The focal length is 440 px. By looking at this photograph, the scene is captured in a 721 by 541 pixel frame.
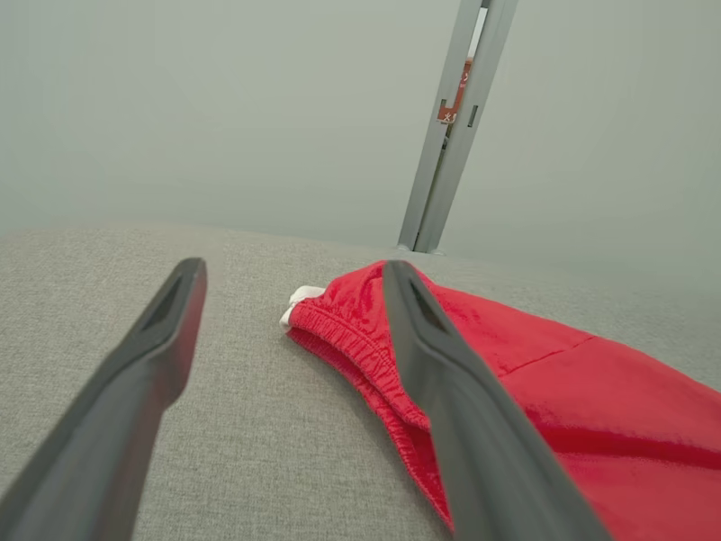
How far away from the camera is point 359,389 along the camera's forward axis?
266 millimetres

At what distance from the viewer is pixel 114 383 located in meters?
0.067

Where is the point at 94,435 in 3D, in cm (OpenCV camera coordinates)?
(-3.9, 2.5, 5.9)

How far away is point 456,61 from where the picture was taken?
0.696m

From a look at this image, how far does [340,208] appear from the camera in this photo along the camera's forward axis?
790 mm

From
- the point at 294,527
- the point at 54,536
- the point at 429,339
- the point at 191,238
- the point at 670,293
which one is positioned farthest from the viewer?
the point at 670,293

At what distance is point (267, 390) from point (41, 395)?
0.442 ft

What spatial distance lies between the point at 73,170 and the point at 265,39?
40.7 centimetres

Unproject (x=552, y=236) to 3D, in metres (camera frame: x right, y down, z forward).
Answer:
(0.344, -0.064, 0.865)

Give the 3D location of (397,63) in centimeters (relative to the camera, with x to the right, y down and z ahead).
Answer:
(5.7, -32.2, 68.5)

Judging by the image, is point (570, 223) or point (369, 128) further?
point (570, 223)

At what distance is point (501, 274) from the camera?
509 millimetres

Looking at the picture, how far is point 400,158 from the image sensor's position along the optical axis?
76.0cm

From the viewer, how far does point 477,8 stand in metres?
0.664

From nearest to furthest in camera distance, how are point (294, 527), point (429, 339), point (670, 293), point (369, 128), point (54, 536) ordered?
point (54, 536) < point (429, 339) < point (294, 527) < point (670, 293) < point (369, 128)

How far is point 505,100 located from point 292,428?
658mm

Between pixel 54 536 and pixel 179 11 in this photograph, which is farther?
pixel 179 11

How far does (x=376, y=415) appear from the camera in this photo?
279 millimetres

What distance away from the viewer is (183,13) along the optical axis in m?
0.605

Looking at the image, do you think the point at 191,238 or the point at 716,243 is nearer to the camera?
the point at 191,238

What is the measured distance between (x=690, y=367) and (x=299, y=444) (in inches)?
13.41

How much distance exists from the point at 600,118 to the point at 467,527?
838 mm
